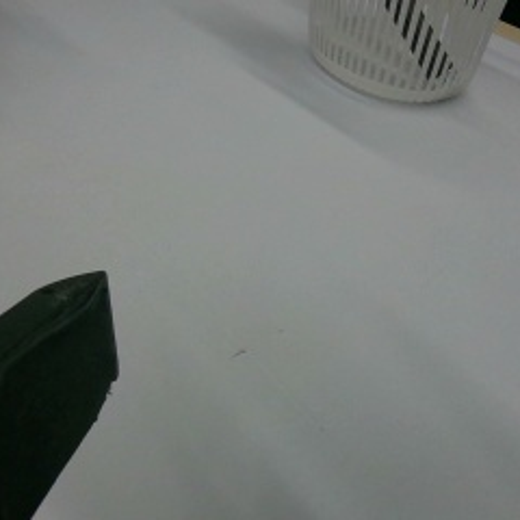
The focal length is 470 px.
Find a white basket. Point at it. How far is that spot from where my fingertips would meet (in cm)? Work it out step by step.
Where the fingertips would meet: pixel (339, 286), depth ≈ 11.2 cm
White basket: pixel (399, 48), depth ≈ 28.7 cm
Ahead = object depth - fingertip depth = 28.7 - 11.2 = 17.5 cm
Right of the fingertips ≈ 5.1 cm
Down from the fingertips ≈ -13.5 cm
Distance = √(ahead² + right² + down²) = √(17.5² + 5.1² + (-13.5)²) = 22.7 cm
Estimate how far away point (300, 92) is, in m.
0.319
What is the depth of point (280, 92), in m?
0.316
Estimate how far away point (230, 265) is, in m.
0.210
